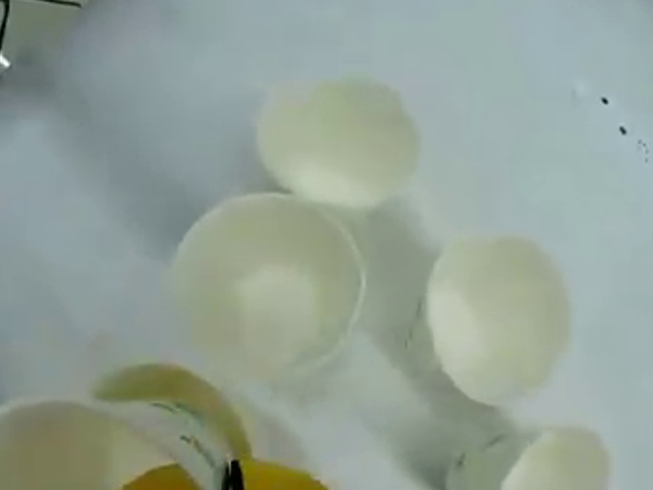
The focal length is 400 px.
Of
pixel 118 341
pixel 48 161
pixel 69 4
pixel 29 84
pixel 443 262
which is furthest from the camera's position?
pixel 69 4

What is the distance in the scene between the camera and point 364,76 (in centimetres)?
28.3

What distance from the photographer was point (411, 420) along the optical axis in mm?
209

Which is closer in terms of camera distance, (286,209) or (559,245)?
(286,209)

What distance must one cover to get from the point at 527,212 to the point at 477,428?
147 millimetres

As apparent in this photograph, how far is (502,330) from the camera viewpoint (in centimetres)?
15.3

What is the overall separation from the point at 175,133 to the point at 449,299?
210 millimetres

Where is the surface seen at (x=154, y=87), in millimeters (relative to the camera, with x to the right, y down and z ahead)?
(-127, -125, 269)

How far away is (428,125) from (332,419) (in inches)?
8.07

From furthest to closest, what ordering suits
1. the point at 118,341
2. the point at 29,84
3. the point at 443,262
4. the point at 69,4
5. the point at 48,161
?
the point at 69,4 → the point at 29,84 → the point at 48,161 → the point at 118,341 → the point at 443,262

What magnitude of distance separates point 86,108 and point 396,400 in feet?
1.008

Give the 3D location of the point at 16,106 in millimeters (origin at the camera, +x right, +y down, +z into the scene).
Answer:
(-269, -134, 261)

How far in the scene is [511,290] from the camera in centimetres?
15.9

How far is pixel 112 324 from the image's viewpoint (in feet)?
0.693

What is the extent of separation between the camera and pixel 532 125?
0.936 ft

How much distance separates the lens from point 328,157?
0.171m

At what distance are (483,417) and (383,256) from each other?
11.7 cm

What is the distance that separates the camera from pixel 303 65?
0.283 meters

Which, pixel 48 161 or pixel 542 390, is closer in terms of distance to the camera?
pixel 542 390

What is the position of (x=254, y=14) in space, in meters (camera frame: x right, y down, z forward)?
(-0.051, -0.203, 0.302)

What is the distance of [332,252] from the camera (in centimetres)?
15.8

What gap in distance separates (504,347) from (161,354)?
18.1 centimetres
